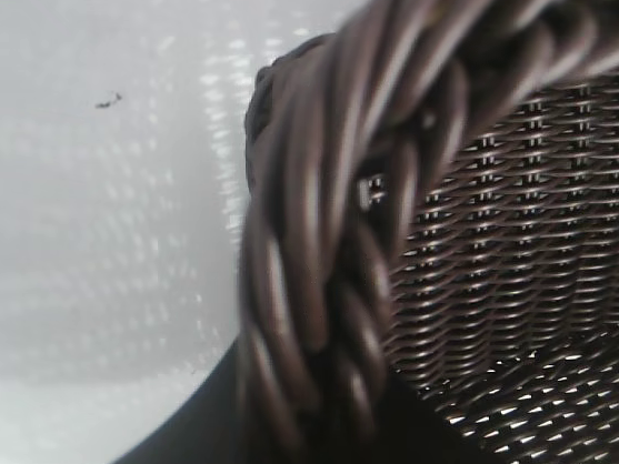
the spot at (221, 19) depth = 18.7 centimetres.
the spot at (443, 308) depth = 22.2 centimetres.
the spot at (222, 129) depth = 19.7 centimetres.
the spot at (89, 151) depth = 18.3 centimetres.
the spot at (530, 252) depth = 22.9 centimetres.
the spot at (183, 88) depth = 18.8 centimetres.
